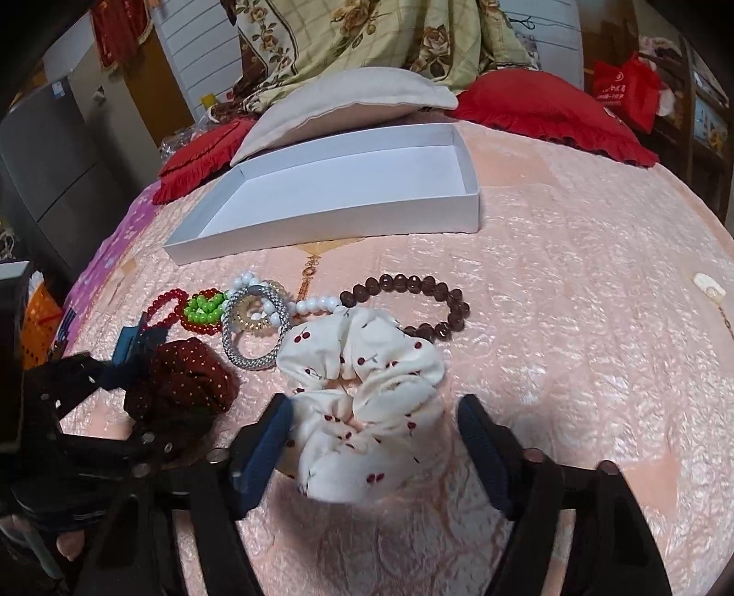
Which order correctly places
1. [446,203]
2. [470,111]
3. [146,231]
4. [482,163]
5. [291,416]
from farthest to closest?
[146,231]
[470,111]
[482,163]
[446,203]
[291,416]

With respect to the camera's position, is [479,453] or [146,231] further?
[146,231]

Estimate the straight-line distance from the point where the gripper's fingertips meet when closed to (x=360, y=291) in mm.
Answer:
77

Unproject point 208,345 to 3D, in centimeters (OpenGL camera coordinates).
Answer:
(-12.3, -1.5, -19.1)

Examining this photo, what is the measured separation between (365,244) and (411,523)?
18.9cm

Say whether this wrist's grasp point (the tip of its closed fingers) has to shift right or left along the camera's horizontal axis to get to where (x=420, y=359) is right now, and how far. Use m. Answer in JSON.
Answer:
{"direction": "right", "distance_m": 0.021}

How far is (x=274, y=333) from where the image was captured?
183 millimetres

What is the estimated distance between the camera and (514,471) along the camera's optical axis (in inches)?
2.56

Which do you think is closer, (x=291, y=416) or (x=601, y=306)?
(x=291, y=416)

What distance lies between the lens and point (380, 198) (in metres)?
0.249

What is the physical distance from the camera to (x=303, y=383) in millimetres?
128

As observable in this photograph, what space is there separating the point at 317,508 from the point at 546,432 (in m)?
0.115

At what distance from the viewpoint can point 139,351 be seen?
0.182m

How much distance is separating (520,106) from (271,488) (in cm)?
55.6

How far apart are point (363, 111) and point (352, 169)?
16.0 centimetres

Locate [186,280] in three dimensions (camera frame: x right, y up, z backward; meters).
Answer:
(-0.194, 0.048, -0.253)

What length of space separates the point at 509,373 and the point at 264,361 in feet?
0.453

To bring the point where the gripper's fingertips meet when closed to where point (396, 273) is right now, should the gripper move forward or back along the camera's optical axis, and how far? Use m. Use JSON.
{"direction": "forward", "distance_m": 0.060}

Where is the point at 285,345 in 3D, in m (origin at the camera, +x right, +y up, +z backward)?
(-0.040, -0.010, -0.131)

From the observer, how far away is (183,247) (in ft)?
0.824

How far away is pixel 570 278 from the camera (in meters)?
0.155

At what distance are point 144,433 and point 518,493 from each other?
0.528 ft

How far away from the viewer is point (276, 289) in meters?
0.168

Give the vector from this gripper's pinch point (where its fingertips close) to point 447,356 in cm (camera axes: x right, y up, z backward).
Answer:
(4.0, 2.0, -1.7)

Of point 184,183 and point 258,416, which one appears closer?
point 258,416

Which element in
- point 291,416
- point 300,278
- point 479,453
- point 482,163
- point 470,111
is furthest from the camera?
point 470,111

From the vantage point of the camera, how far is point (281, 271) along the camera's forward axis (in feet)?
0.718
